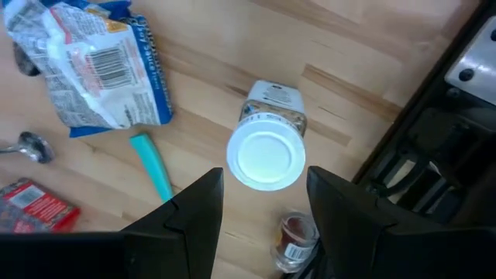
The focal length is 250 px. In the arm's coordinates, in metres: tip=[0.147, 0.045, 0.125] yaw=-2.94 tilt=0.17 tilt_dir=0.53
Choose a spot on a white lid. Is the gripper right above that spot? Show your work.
White lid: at (266, 160)
Going straight down, the gripper lands at: (275, 149)
Offset right in the image: about -0.005 m
Offset up in the image: about -0.007 m
Image right, in the arm's axes = (cos(yaw), sin(yaw)) = (cos(-2.94), sin(-2.94)) = (-0.980, -0.200)
Image up, in the arm's axes = (-sin(yaw), cos(yaw)) = (0.200, -0.980)
Move = offset right * image right + offset up * image up = -0.005 * (-0.980, -0.200) + (-0.007) * (0.200, -0.980) = (0.003, 0.008) m
Target = tip + move = (0.147, 0.045) + (0.003, 0.008) = (0.150, 0.053) m
Distance to move = sqrt(0.003^2 + 0.008^2) = 0.009 m
Lined up (within 0.02 m)? 0.009 < 0.02, so yes
